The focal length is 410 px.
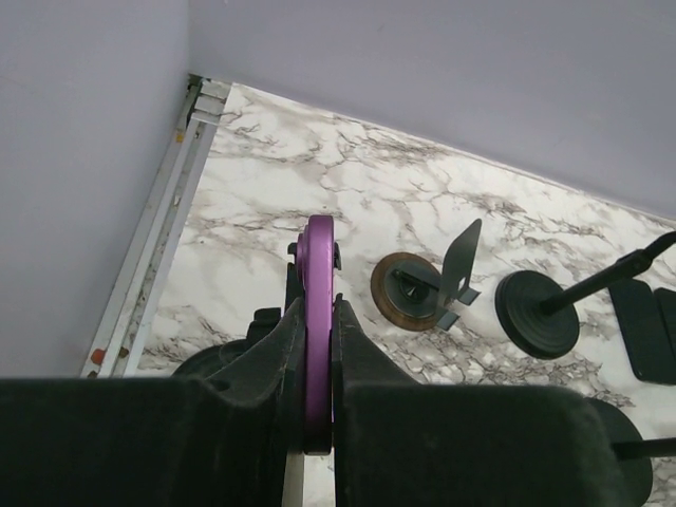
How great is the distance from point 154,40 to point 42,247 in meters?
0.230

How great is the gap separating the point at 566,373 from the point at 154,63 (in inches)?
21.79

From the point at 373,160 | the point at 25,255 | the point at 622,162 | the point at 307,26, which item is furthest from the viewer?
the point at 622,162

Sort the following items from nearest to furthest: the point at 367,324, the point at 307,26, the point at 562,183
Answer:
the point at 367,324 < the point at 307,26 < the point at 562,183

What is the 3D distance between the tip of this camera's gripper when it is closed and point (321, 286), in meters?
0.033

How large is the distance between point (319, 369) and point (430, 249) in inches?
17.11

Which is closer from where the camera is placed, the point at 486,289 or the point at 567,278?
the point at 486,289

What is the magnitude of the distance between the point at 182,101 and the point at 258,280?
0.896 feet

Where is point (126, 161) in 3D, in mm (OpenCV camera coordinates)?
(-192, -87, 368)

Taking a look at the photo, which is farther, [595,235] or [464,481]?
[595,235]

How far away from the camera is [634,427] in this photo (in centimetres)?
45.7

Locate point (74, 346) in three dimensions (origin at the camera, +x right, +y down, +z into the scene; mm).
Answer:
(-214, 71, 329)

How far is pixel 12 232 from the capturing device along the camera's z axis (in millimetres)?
215

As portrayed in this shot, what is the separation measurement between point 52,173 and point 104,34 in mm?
104

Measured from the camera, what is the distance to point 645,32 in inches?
17.95

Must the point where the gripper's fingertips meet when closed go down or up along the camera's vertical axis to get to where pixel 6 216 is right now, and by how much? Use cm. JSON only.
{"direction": "up", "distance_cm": 4.0}

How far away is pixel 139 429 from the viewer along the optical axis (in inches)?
1.26

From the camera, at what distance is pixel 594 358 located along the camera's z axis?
0.506m

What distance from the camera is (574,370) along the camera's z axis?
48.8cm

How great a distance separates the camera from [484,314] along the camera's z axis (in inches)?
19.05

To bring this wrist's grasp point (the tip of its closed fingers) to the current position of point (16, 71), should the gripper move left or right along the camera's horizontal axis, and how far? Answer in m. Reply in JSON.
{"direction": "left", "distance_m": 0.145}

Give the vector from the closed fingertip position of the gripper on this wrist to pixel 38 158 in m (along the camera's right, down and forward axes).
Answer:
(-0.160, -0.074, 0.076)

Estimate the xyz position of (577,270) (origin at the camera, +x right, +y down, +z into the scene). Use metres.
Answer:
(0.328, 0.017, 0.570)

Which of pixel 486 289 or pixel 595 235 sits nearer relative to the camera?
pixel 486 289

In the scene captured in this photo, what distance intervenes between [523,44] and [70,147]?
1.566ft

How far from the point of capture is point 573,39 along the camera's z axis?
468 mm

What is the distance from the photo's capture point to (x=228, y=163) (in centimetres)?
47.0
